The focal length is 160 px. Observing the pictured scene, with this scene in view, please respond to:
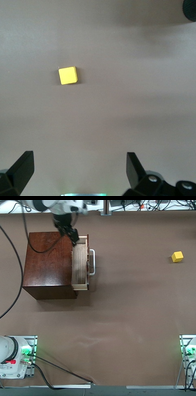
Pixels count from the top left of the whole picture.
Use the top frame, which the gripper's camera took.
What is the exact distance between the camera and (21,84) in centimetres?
53.8

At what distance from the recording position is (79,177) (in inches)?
24.95

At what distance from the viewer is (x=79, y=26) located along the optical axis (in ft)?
1.647

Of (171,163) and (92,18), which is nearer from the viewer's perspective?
(92,18)

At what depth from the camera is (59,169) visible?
62.2 cm

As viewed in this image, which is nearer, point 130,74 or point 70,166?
point 130,74

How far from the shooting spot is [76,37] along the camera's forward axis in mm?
510

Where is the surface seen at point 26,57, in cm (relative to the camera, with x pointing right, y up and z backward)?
(-23.8, 13.5, -51.8)

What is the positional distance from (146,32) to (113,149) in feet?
1.431

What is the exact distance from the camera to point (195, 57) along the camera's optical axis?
54.0 cm

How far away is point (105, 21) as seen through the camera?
502mm

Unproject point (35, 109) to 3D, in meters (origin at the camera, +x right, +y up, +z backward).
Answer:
(-0.228, -0.041, -0.561)

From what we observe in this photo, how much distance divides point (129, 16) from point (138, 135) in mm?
413

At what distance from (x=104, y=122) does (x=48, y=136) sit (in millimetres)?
216

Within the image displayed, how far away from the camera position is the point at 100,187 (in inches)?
25.55

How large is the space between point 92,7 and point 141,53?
21.2 cm

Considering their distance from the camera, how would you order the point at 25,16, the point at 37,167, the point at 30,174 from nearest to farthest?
the point at 30,174 → the point at 25,16 → the point at 37,167
